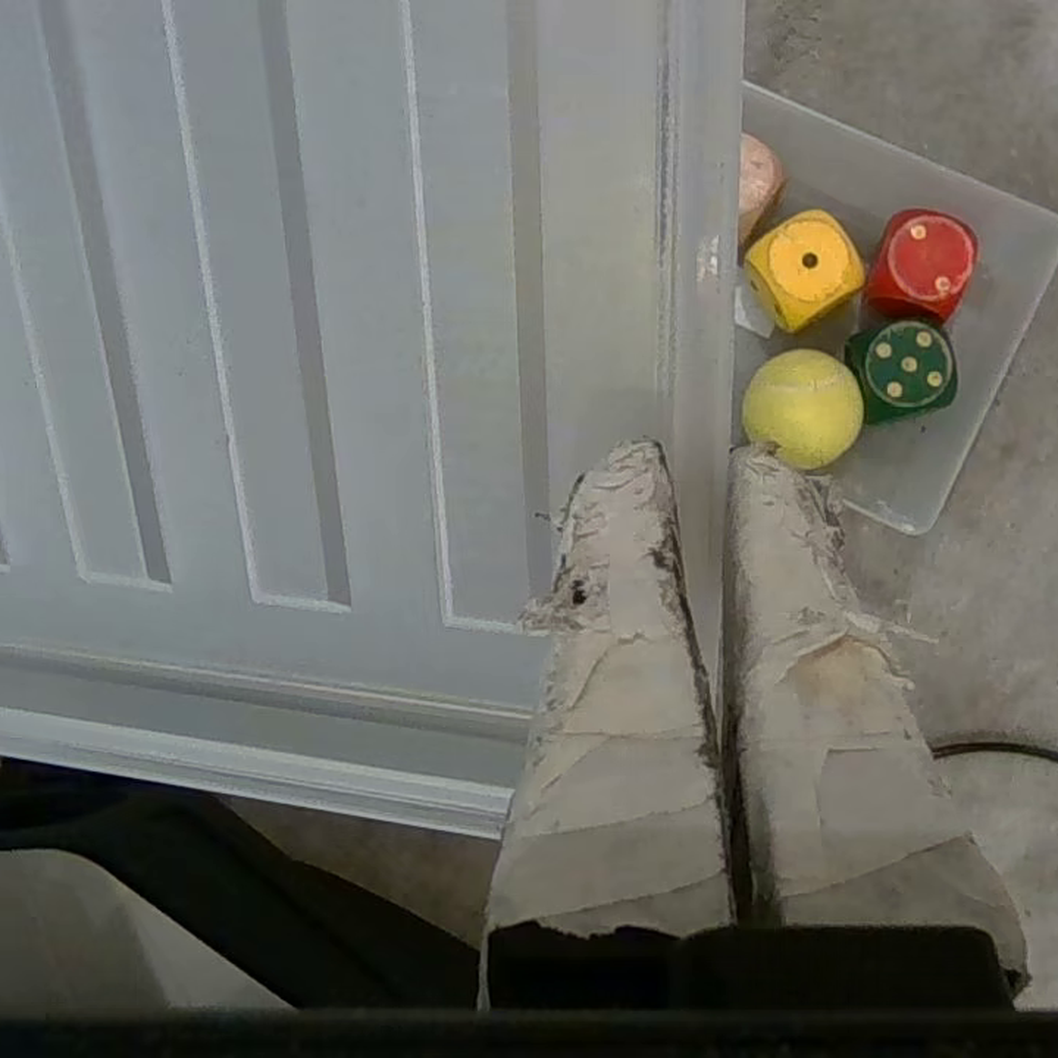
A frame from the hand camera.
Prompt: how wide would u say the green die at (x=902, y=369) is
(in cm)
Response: 5.2 cm.

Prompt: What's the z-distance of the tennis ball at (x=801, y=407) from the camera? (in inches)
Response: 19.7 in.

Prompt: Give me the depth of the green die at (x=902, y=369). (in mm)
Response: 500 mm.

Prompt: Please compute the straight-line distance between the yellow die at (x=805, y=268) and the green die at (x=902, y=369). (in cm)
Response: 7.5 cm.

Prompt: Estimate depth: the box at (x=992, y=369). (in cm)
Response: 48.0 cm.

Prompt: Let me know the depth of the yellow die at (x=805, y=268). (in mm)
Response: 505 mm.

